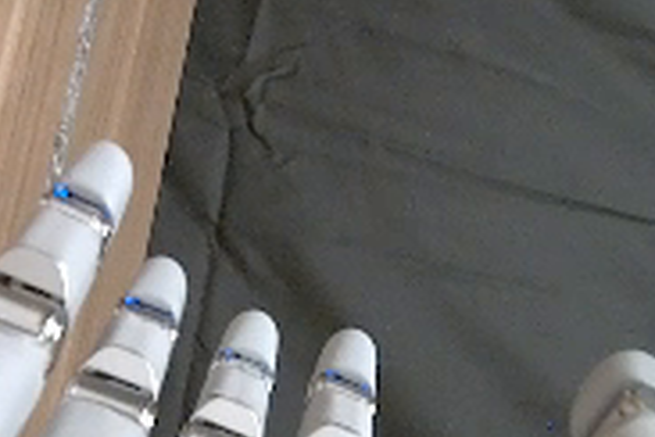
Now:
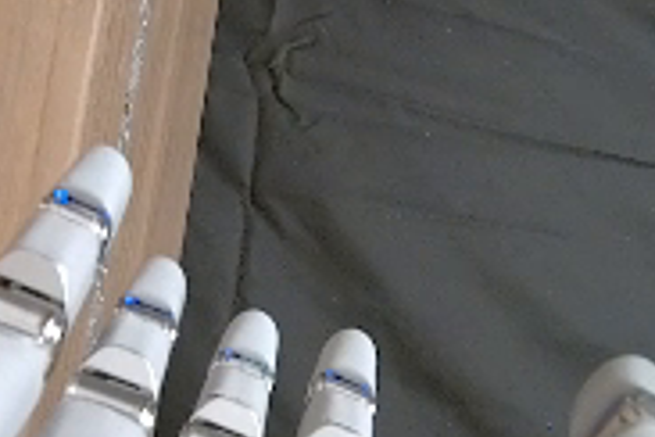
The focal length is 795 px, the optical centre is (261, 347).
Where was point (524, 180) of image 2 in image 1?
[510, 231]
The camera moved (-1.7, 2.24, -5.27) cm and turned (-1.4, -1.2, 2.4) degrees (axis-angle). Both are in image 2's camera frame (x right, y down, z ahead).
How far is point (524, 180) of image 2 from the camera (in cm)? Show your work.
In image 1: (510, 231)
Lens distortion: small, but non-square pixels can throw off triangulation
Depth ≈ 70.8 cm
